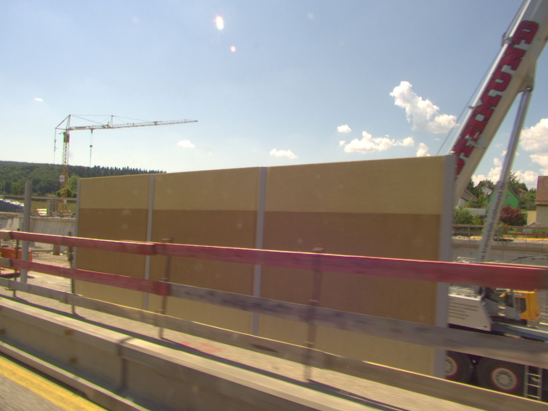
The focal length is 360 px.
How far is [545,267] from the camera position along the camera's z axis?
23.3m

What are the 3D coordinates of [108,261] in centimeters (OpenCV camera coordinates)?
(-661, 216, 1460)

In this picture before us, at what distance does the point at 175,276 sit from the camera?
40.1 ft

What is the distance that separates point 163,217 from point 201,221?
191 cm

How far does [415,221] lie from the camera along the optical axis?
26.0 feet

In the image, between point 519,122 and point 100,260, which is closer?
point 519,122

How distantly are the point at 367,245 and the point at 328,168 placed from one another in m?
2.14

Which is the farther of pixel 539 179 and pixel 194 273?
pixel 539 179

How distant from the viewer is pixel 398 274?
8.05 m

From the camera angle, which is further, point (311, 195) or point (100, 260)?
point (100, 260)

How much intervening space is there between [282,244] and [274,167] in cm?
212

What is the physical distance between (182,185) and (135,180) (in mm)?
2609

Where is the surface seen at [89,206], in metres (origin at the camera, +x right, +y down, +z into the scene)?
(-7.87, 0.05, 15.56)

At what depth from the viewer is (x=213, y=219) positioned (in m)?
11.4

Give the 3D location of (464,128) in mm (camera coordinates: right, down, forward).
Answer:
(6619, -2569, 12178)

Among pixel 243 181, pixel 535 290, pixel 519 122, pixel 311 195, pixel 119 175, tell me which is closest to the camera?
pixel 311 195

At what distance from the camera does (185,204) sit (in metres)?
12.2

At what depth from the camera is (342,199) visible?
29.4ft

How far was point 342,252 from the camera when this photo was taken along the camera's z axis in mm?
8886

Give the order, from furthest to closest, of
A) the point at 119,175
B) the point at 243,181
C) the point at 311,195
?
the point at 119,175, the point at 243,181, the point at 311,195

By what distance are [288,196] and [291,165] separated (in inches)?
31.4

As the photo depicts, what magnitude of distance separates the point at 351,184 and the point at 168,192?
688 cm

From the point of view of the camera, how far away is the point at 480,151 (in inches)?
468
